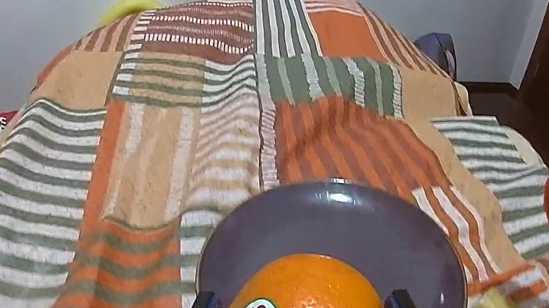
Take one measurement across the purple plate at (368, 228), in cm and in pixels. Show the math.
Physical size: about 19.1 cm
Opposite edges: (211, 234), (461, 265)
Size in pixels = sqrt((461 - 211)^2 + (265 - 234)^2) = 252 px
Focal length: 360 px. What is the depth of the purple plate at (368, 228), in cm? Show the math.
Distance = focal length * physical size / size in pixels = 360 * 19.1 / 252 = 27.3 cm
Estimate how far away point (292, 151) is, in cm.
36.1
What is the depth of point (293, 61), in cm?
49.4
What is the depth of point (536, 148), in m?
1.837
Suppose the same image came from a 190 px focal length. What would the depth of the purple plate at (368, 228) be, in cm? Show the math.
Distance = focal length * physical size / size in pixels = 190 * 19.1 / 252 = 14.4 cm
